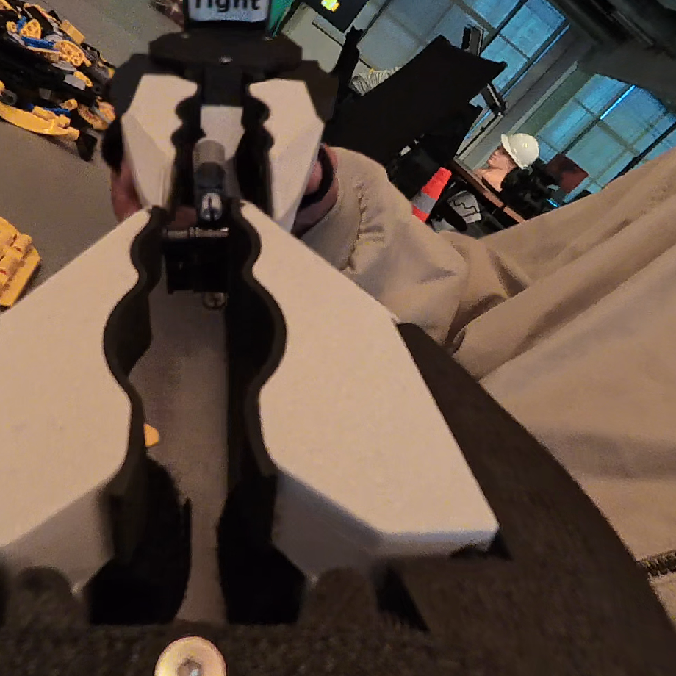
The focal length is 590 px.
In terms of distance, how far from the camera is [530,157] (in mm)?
3719

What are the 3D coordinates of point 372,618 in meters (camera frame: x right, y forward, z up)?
(0.002, 0.064, -0.026)

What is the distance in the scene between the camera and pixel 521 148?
3.69 meters

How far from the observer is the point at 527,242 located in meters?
0.48

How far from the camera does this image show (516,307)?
40.3 centimetres

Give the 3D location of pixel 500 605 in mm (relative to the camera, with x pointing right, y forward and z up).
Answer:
(15, 68, -25)

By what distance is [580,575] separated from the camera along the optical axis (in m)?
0.07

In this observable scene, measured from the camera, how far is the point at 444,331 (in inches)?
16.83

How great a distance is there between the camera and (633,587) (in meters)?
0.07

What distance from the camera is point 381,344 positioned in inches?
3.78

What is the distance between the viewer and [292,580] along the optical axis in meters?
0.22
